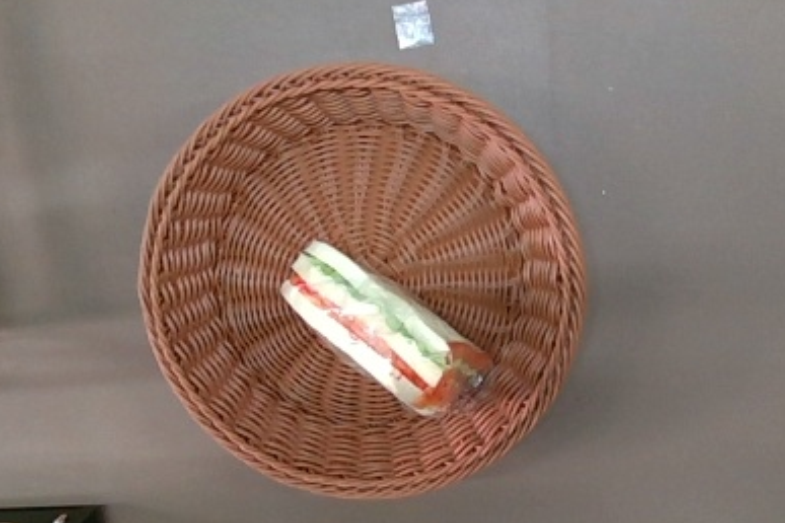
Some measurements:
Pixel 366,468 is 2 inches above the work surface.
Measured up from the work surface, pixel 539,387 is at 2 inches.
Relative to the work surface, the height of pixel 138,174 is 0 inches.
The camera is 22 inches above the work surface.
